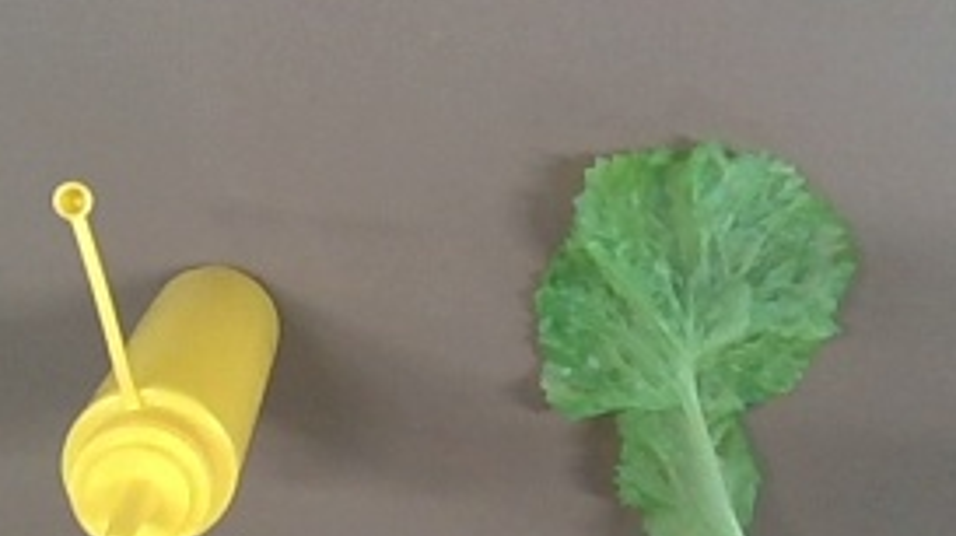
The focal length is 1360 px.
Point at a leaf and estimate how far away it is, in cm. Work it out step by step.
Position in the image: (695, 285)
Edges: (636, 510), (730, 151)
Apparent size = √((730 − 636)² + (510 − 151)²) = 371 px
Physical size ≈ 13.9 cm
Depth = focal length × physical size ÷ apparent size = 1360 × 13.9 ÷ 371 = 51.0 cm
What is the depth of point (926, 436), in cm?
53.1
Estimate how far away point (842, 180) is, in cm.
50.8
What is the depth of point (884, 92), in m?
0.50
